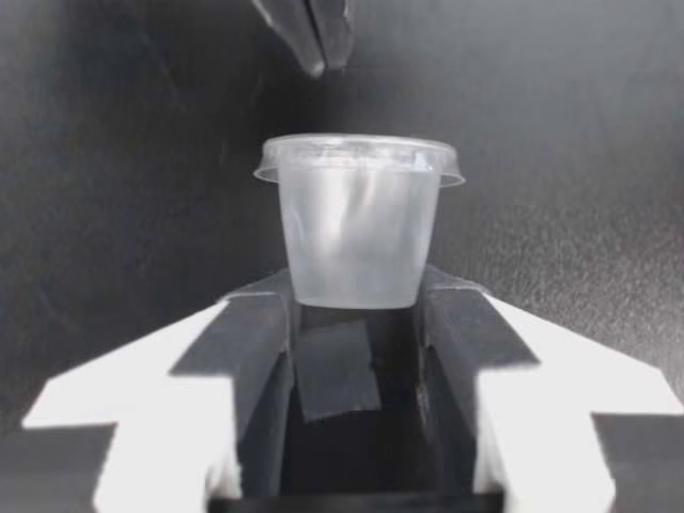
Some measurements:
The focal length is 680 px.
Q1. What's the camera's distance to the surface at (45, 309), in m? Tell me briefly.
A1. In camera coordinates, the surface at (45, 309) has a depth of 0.158 m.

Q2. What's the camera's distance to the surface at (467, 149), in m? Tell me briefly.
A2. In camera coordinates, the surface at (467, 149) has a depth of 0.179 m.

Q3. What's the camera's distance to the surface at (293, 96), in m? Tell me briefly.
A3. In camera coordinates, the surface at (293, 96) has a depth of 0.178 m.

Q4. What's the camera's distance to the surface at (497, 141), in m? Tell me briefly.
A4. In camera coordinates, the surface at (497, 141) has a depth of 0.181 m.

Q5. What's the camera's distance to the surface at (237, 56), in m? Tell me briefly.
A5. In camera coordinates, the surface at (237, 56) has a depth of 0.179 m.

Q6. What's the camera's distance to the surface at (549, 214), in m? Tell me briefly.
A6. In camera coordinates, the surface at (549, 214) has a depth of 0.177 m.

